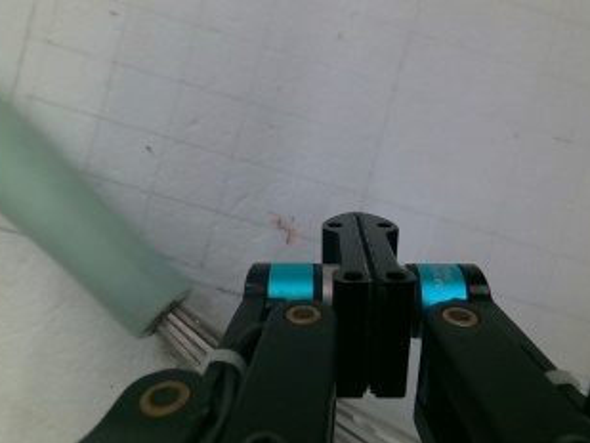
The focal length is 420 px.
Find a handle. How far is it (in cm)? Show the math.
Position in the image: (33, 205)
Endpoints: (4, 216), (61, 154)
Span in the image = √((61 - 4)² + (216 - 154)²) = 84 px
Real span ≈ 2.6 cm
Depth = focal length × real span / span in the image = 420 × 2.6 / 84 = 13.0 cm
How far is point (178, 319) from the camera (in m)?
0.13
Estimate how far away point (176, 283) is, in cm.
13.0
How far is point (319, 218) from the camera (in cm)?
14.4
